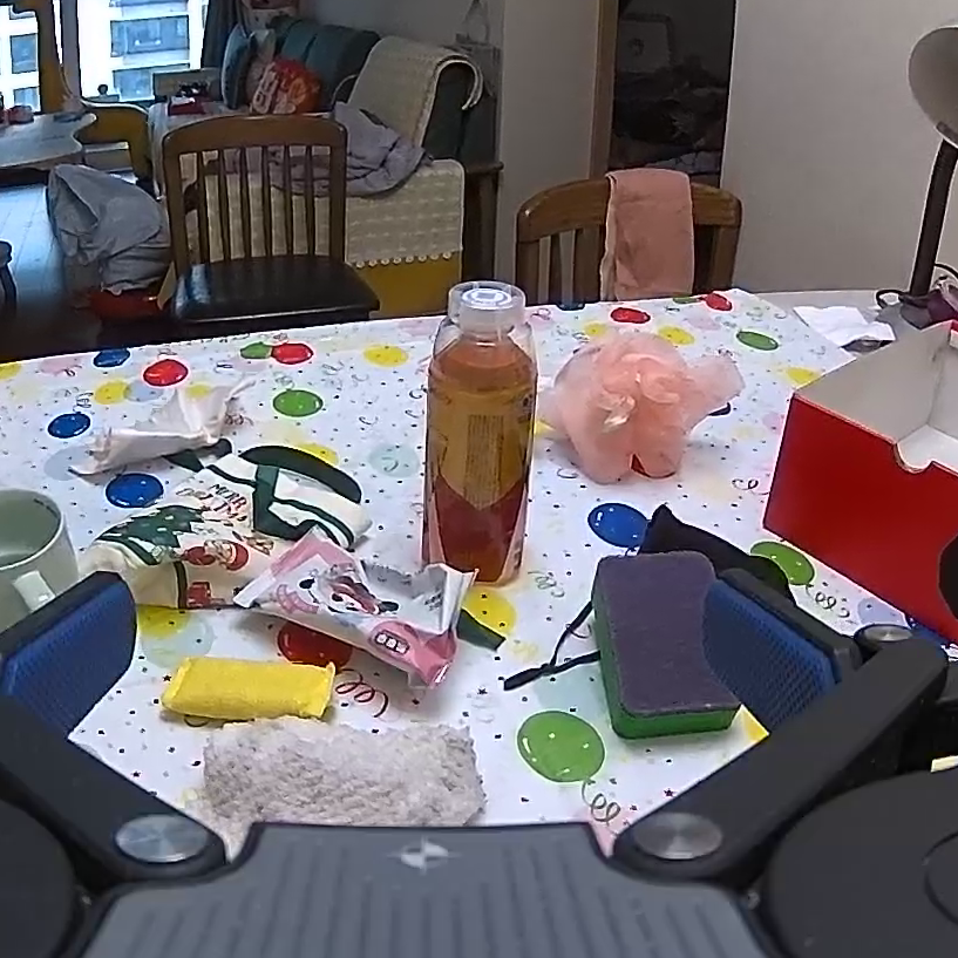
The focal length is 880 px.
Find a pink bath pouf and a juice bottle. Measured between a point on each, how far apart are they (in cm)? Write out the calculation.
Pink bath pouf: pixel (623, 396), depth ≈ 61.4 cm
Juice bottle: pixel (480, 434), depth ≈ 49.1 cm
Offset in the image plane ≈ 11.2 cm
Depth offset = 61.4 − 49.1 = 12.3 cm
Distance = √(offset in the image plane² + depth offset²) = √(11.2² + 12.3²) = 16.6 cm
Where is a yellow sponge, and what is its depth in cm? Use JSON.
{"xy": [248, 688], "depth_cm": 42.1}
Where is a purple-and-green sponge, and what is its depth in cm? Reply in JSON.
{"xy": [664, 644], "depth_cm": 43.4}
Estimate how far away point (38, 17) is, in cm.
421.5
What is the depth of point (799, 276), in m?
1.33
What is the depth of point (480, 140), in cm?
239.7
